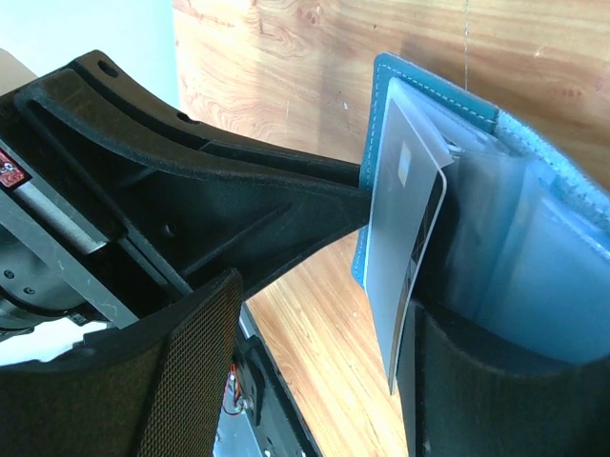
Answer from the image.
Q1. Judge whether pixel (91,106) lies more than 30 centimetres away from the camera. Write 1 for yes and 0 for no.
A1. 0

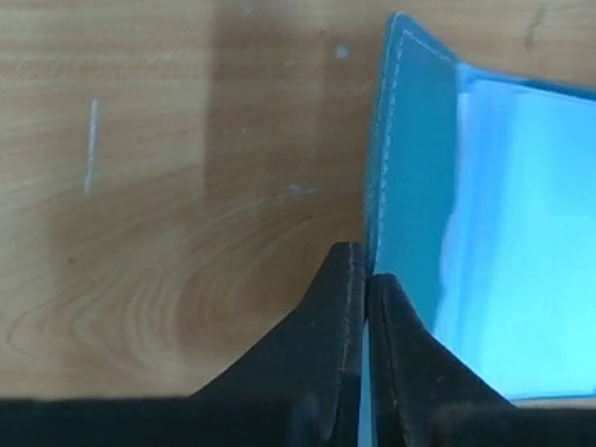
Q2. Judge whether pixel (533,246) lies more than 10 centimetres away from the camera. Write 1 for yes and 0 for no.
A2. 1

